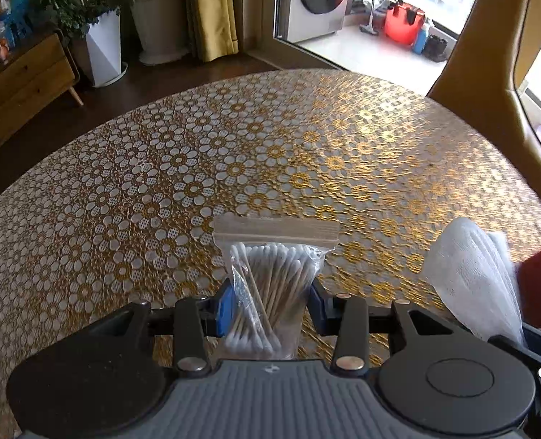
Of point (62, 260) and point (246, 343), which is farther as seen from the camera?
point (62, 260)

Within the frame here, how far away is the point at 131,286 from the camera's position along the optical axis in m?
0.213

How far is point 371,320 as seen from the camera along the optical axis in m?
0.089

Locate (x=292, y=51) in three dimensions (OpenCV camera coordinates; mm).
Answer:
(105, -797, 1102)

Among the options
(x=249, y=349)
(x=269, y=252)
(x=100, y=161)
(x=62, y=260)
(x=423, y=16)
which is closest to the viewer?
(x=249, y=349)

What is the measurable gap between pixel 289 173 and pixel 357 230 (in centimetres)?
8.9

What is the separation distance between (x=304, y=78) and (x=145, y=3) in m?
1.151

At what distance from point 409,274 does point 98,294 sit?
0.290 metres

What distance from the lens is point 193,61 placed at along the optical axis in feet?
3.868

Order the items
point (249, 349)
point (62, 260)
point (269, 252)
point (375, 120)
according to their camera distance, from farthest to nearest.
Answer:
point (375, 120) → point (62, 260) → point (269, 252) → point (249, 349)

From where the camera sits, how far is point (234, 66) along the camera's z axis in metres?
1.156

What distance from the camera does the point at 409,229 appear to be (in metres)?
0.249

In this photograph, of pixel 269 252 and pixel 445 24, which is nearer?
pixel 269 252

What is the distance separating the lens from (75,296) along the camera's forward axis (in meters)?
0.202

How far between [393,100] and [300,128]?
171mm

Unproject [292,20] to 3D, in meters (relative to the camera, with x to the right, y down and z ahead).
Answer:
(0.122, -1.098, 1.195)

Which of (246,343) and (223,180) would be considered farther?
(223,180)

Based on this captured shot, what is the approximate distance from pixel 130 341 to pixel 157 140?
0.276 metres

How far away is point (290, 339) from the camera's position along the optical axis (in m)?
0.126

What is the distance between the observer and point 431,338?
0.063m

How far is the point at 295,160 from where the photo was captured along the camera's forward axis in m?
0.283

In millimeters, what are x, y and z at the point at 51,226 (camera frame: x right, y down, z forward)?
(-249, 9, 234)

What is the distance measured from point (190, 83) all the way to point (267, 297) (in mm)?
1217
